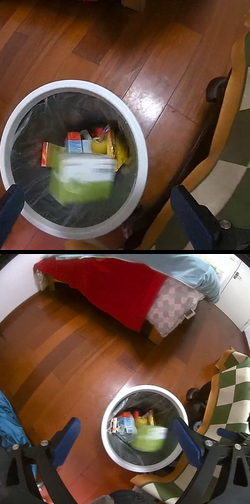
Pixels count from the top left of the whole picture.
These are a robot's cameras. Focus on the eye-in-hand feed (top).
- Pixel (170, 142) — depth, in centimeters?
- Somewhere near 49.8 centimeters.
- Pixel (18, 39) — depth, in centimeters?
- Somewhere near 60.3 centimeters.
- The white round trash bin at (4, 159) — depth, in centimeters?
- Somewhere near 24.9 centimeters.
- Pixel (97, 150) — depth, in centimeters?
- Somewhere near 38.1 centimeters.
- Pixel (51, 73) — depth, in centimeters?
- Somewhere near 56.0 centimeters.
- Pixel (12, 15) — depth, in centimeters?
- Somewhere near 63.5 centimeters.
